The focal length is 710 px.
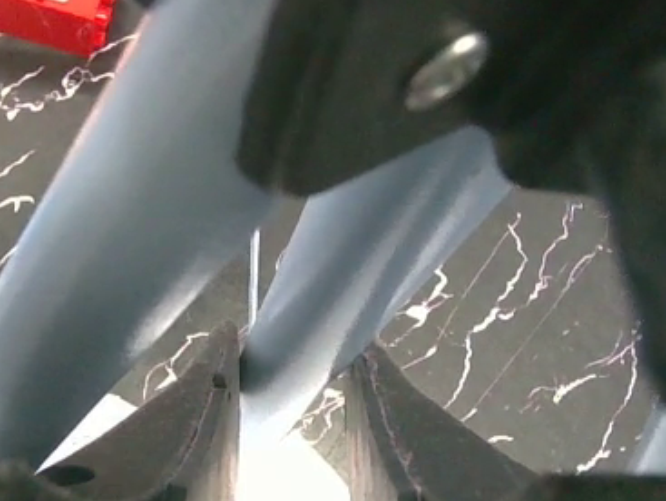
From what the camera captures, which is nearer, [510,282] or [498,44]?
[498,44]

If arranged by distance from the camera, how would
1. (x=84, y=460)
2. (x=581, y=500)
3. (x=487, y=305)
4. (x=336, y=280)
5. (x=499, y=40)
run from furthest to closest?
(x=487, y=305) → (x=336, y=280) → (x=84, y=460) → (x=499, y=40) → (x=581, y=500)

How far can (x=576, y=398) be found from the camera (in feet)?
1.146

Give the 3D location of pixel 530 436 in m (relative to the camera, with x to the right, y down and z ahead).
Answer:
(0.092, 0.087, 0.336)

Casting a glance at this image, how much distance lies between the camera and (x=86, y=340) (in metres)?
0.087

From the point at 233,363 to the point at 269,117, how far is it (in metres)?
0.067

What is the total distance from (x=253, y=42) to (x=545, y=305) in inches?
12.96

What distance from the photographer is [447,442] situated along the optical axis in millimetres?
87

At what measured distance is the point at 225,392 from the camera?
0.107 metres

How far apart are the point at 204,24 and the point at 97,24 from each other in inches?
12.42

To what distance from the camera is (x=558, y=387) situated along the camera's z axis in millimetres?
349

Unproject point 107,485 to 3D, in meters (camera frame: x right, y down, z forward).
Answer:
(-0.023, 0.024, 0.071)

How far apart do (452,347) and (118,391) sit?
0.511 ft

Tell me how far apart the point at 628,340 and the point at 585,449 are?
2.54 inches

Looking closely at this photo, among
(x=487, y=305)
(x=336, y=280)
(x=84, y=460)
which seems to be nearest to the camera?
(x=84, y=460)

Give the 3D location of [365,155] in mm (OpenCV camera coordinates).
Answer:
(3, -9, 65)

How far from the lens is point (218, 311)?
0.325 m

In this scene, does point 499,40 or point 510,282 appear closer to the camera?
point 499,40

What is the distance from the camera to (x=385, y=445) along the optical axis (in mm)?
85

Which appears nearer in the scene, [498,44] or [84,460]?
[498,44]

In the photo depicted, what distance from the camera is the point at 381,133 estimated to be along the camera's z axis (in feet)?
0.205

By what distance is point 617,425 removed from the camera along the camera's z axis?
34.8cm

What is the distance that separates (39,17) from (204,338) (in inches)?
6.83
